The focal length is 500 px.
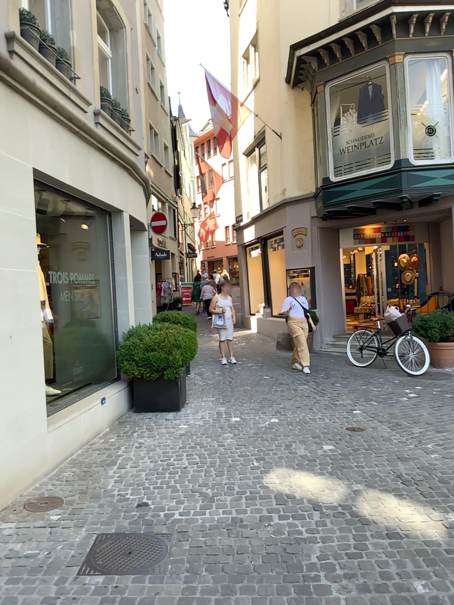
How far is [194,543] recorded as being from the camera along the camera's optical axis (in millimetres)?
3174

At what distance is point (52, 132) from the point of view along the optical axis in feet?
15.8

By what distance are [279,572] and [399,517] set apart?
3.52ft

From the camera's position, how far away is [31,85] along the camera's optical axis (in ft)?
14.1

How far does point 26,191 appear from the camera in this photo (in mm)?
4227

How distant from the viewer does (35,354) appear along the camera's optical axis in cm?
422

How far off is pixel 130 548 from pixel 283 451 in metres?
2.03

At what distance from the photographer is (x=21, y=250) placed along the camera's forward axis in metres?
4.12

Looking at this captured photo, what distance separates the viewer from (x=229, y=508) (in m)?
3.66

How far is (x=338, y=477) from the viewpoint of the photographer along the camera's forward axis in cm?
416

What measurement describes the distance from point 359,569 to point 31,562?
75.2 inches

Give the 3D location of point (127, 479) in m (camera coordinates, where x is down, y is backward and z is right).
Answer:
(1.50, -4.22, -0.84)

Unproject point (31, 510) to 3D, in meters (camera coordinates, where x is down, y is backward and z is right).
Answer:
(1.54, -3.69, -1.44)

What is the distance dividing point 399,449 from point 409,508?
1.25m

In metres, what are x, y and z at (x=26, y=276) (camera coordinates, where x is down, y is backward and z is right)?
(-0.20, -4.13, -1.65)

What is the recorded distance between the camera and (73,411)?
492 centimetres
